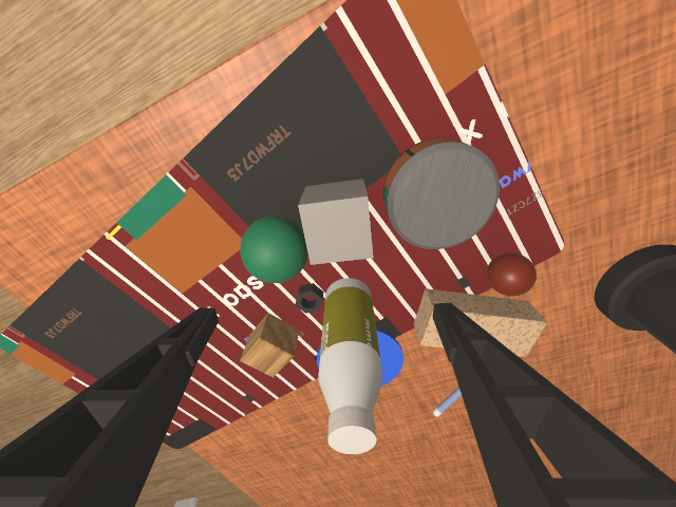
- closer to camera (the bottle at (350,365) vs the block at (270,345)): The bottle.
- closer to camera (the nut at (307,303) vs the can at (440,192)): The can.
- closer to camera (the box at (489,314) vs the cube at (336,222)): The cube.
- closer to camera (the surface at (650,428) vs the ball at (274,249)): The ball at (274,249).
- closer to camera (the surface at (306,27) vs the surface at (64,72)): The surface at (306,27).
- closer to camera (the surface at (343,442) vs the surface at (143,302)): The surface at (343,442).
